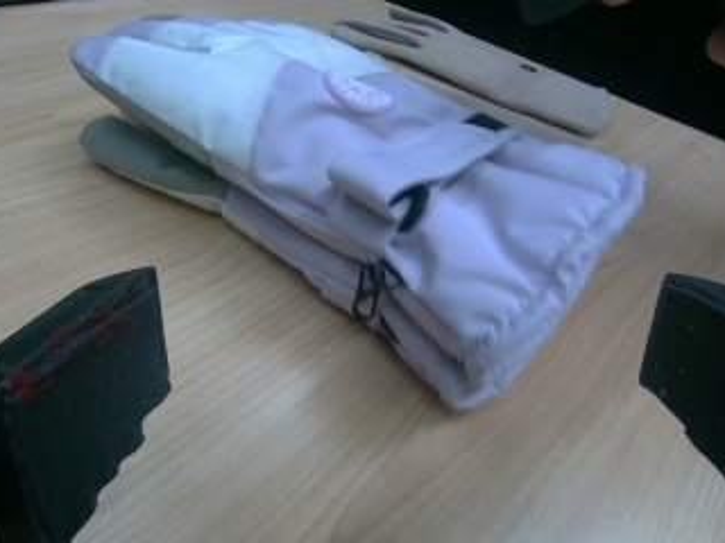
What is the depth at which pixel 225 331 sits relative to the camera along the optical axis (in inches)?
7.45

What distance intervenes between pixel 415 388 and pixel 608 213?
0.298ft

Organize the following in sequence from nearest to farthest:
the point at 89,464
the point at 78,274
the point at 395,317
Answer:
1. the point at 89,464
2. the point at 395,317
3. the point at 78,274

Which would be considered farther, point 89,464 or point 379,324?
point 379,324

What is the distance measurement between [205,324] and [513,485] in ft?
0.410

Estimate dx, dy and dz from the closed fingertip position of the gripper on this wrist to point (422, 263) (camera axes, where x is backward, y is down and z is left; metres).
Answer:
(-0.049, -0.009, -0.011)

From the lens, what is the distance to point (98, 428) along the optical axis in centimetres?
6.7

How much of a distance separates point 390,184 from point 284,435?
9.0 cm

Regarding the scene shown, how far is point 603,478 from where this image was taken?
0.547 ft

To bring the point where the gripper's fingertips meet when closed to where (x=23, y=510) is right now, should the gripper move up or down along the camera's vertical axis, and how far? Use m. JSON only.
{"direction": "down", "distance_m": 0.021}

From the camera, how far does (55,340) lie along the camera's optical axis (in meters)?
0.061

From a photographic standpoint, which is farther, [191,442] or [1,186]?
[1,186]

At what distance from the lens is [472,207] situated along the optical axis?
168 mm

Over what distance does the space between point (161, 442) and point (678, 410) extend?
5.55 inches

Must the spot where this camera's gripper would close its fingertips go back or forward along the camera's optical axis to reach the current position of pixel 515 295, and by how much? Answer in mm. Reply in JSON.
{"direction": "forward", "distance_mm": 39}

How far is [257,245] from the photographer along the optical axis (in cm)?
22.7

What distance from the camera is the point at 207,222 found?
9.20 inches

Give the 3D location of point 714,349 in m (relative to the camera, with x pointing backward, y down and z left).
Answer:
(-0.076, 0.012, -0.054)

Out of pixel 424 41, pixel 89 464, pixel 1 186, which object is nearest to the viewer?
pixel 89 464

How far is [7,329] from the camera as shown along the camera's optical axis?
0.578 feet

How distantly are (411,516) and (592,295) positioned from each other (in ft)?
0.465

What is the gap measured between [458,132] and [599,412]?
4.71 inches

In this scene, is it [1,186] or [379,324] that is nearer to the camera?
[379,324]

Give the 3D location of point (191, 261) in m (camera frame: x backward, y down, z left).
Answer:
(-0.214, -0.004, 0.075)

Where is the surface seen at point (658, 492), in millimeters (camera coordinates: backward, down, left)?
(-166, 75, -100)

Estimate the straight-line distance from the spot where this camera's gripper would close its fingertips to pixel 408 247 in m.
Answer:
0.054

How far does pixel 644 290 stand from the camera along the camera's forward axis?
24.1cm
